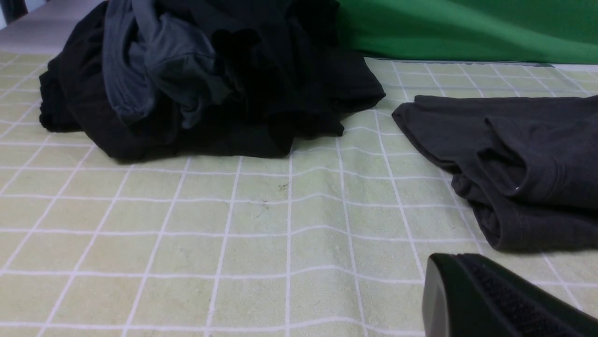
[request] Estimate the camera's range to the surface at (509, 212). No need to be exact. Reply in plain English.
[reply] Relative to the camera, the surface at (509, 212) sits at a depth of 31 centimetres.
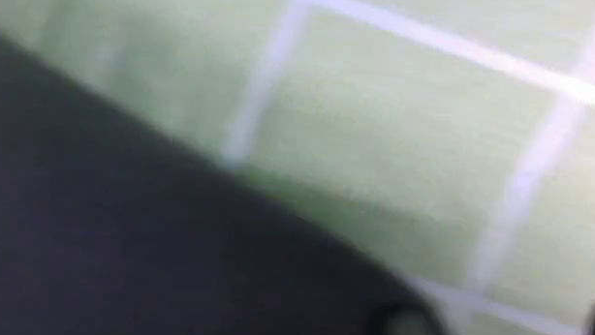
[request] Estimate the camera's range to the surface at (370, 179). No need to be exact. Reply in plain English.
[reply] Relative to the camera, the surface at (370, 179) sits at a depth of 14 centimetres.
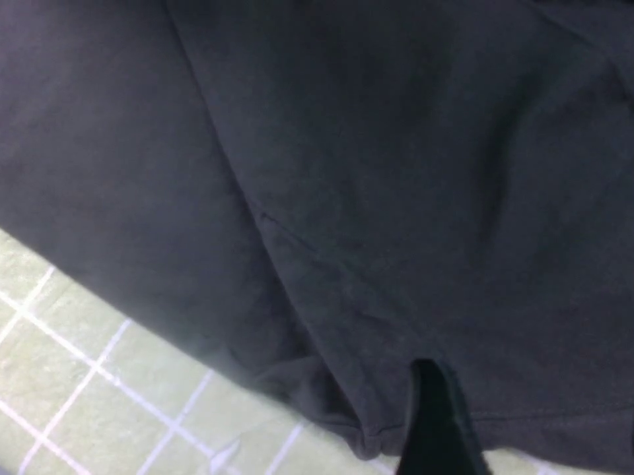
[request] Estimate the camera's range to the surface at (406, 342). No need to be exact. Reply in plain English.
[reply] Relative to the camera, the surface at (406, 342) sits at a depth of 27 centimetres.
